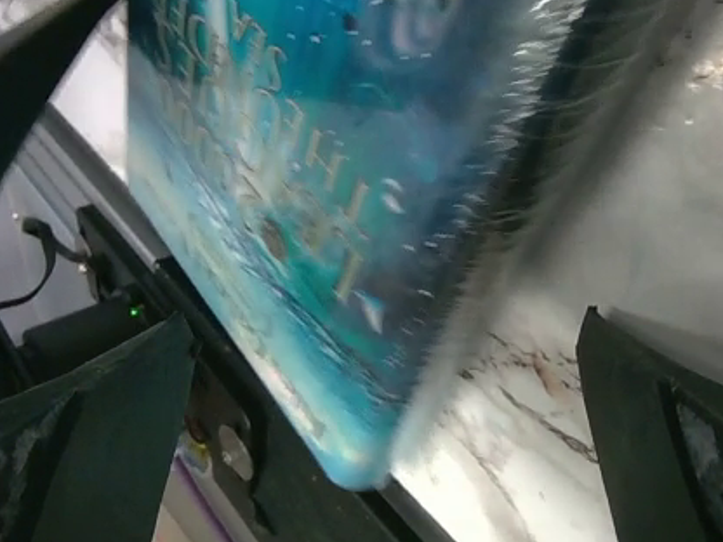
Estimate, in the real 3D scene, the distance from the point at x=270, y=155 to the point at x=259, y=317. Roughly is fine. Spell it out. Seven centimetres
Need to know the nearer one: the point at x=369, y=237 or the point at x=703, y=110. The point at x=703, y=110
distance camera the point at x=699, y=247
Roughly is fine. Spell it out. Twelve centimetres
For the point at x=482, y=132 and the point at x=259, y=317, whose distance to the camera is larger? The point at x=259, y=317
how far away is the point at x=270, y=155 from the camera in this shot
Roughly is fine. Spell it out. Eighteen centimetres
